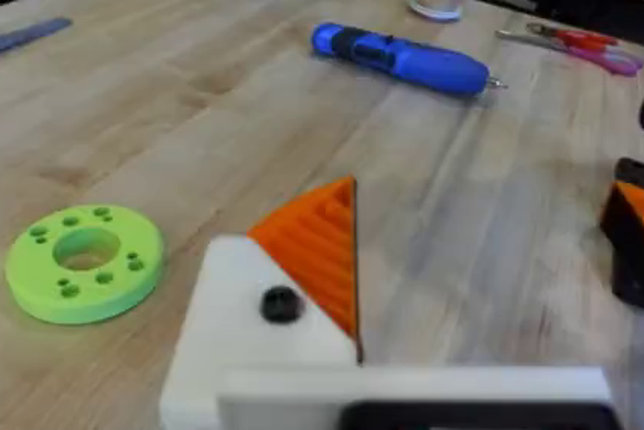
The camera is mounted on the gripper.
> check: width of the blue-handled screwdriver at <401, 58> < 3 cm? True or false?
False
> How long is the blue-handled screwdriver at <401, 58>, as best you can tell in cm? Digits only.
21.4
> what depth is the blue-handled screwdriver at <401, 58> at
Give it in cm. Digits only.
61.2
